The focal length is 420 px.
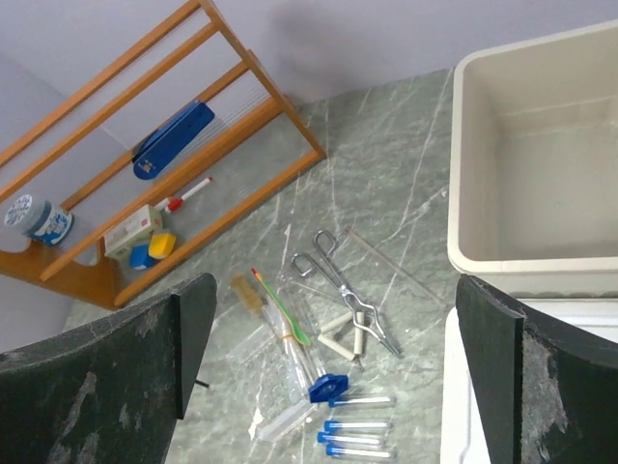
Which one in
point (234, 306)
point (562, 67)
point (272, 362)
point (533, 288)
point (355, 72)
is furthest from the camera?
point (355, 72)

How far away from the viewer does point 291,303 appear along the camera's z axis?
64.1 centimetres

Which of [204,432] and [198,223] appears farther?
[198,223]

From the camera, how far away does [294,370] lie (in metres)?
0.587

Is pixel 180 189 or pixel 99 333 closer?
pixel 99 333

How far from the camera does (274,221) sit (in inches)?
28.80

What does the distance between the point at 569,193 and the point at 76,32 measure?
2.835ft

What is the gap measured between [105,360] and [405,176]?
1.941 ft

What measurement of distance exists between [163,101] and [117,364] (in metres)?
0.920

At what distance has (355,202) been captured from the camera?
665 mm

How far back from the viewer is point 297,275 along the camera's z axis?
657mm

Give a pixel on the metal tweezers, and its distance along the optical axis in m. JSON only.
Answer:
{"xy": [344, 284], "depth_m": 0.606}

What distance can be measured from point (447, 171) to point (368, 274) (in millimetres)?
193

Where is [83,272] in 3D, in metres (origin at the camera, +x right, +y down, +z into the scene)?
(-0.402, 0.072, 0.794)

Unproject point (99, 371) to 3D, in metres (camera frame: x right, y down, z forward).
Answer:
(-0.042, 0.028, 0.090)

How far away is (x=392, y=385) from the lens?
0.510m

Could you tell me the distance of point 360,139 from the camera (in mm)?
719

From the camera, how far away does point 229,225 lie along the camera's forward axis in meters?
0.775
